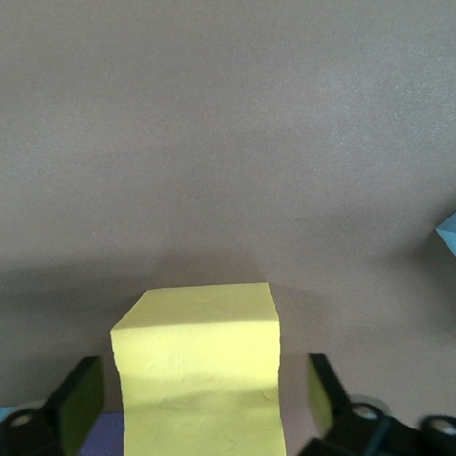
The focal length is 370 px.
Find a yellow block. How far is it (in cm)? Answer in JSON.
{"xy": [196, 349], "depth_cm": 13.0}
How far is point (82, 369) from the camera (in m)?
0.14
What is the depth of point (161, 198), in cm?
18.7
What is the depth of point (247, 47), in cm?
17.9
